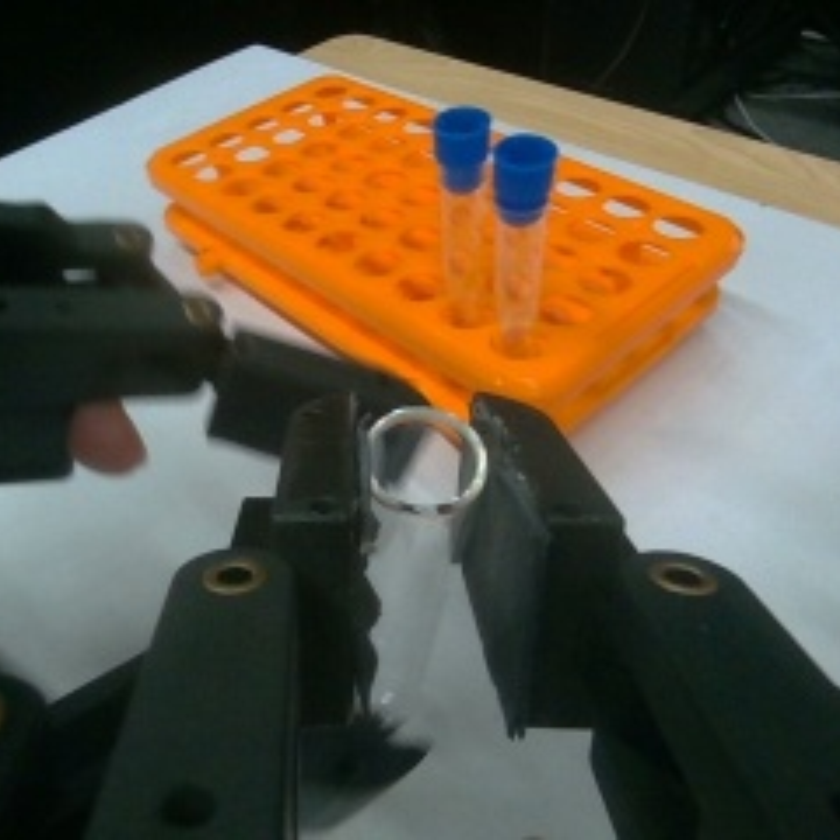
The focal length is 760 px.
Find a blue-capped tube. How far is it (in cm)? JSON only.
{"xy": [460, 127], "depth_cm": 20.8}
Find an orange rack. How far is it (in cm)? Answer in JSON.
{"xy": [299, 183], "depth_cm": 33.6}
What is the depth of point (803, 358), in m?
0.290
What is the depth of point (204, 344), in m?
0.131
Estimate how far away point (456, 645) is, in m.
0.225
